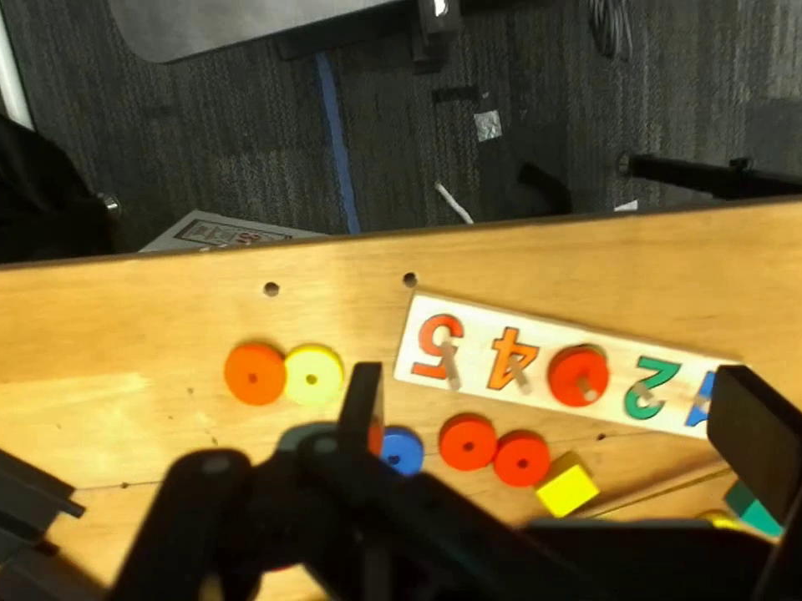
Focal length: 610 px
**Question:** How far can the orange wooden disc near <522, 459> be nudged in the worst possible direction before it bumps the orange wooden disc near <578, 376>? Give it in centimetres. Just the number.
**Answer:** 3.1

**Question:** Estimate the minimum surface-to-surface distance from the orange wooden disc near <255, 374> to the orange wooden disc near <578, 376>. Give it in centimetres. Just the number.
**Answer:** 15.5

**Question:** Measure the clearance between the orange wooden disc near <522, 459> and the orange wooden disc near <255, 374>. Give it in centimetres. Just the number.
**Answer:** 13.8

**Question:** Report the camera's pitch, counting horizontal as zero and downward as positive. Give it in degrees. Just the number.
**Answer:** 72

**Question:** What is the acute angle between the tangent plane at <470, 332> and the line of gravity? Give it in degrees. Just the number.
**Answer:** 89

